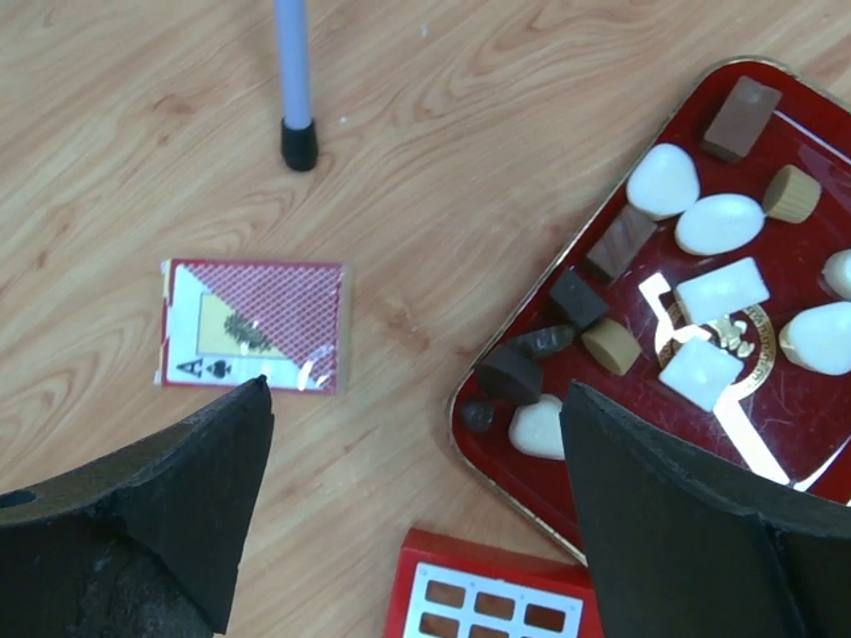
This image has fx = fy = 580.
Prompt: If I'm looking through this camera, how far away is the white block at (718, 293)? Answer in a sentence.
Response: It's about 26.2 cm away.

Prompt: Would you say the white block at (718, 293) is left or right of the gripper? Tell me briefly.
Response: Right, as far as I can tell.

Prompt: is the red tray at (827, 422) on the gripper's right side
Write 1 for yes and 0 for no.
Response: 1

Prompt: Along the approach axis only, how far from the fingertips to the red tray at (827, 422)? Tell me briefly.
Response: The red tray at (827, 422): 5.3 cm.

